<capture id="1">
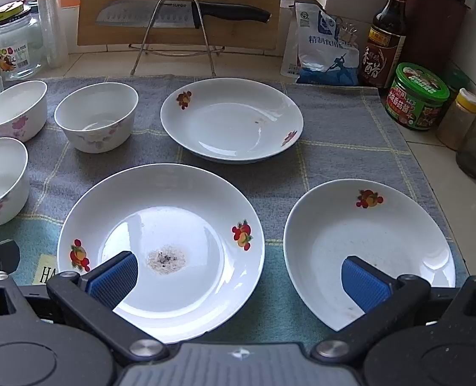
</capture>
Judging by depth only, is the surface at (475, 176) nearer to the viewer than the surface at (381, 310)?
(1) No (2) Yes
1
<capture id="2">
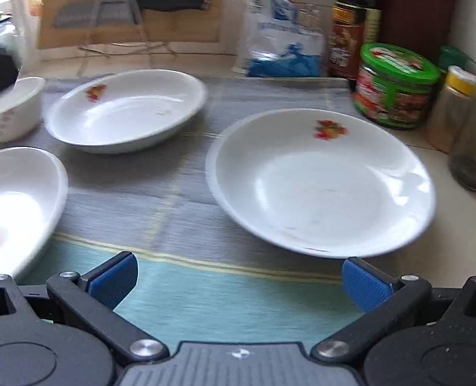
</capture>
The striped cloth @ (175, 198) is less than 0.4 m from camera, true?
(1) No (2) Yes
2
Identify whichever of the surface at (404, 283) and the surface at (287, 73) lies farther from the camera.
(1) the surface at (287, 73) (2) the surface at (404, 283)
1
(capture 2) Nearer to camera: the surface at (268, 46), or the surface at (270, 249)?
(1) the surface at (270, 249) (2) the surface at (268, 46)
1
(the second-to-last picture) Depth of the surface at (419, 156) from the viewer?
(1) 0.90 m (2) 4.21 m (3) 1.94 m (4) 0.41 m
4
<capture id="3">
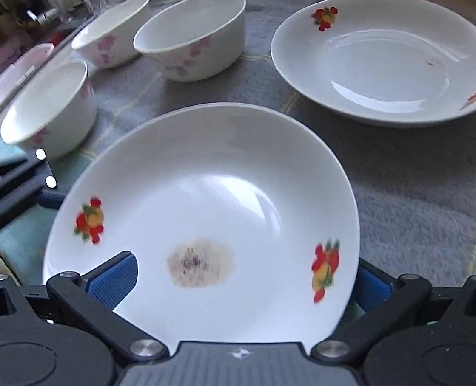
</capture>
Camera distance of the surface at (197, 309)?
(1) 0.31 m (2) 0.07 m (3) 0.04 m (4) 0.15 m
4
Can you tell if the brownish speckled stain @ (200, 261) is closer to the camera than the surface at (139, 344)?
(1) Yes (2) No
2
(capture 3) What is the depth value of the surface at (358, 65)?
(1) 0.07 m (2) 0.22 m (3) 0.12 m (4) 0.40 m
2
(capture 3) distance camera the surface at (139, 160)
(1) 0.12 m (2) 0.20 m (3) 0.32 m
2
